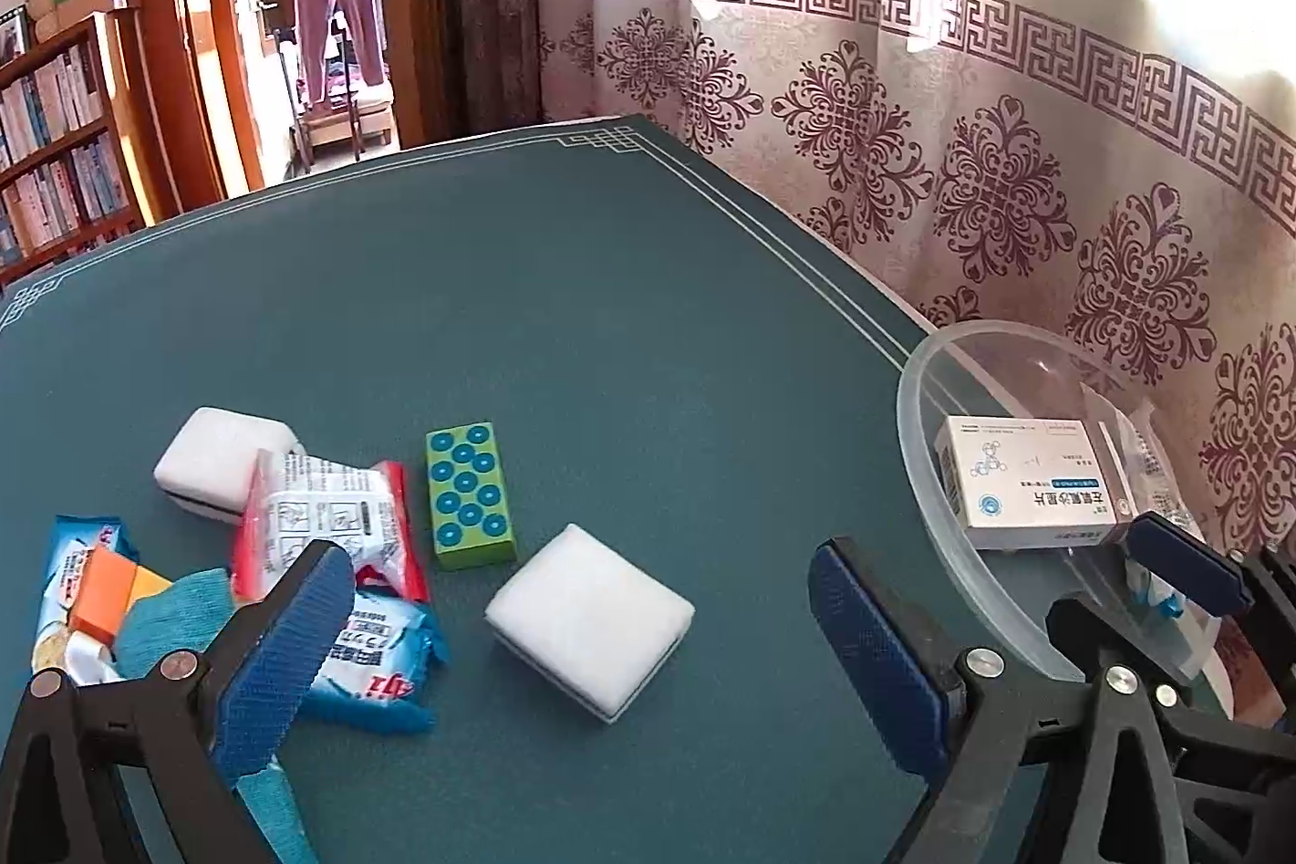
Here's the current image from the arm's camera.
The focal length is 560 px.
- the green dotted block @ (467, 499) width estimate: 29 mm
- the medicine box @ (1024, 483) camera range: 185 mm
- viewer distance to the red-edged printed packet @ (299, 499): 178 mm
